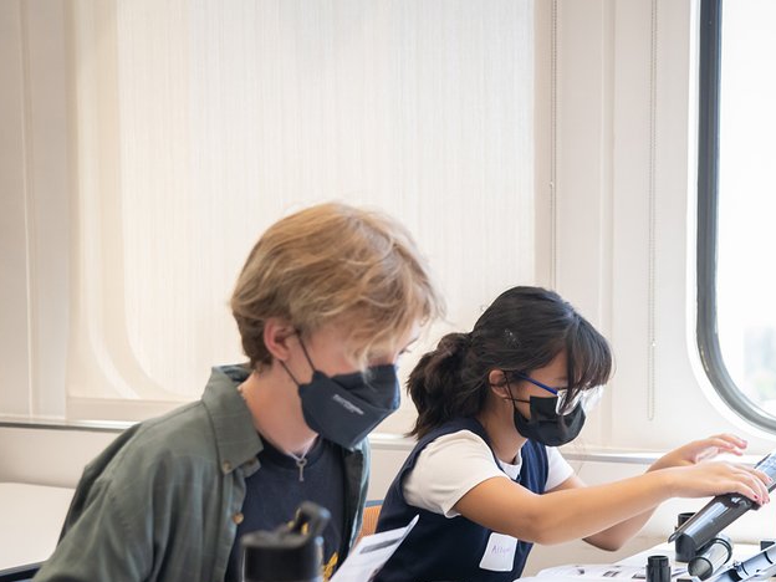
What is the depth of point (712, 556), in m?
2.182
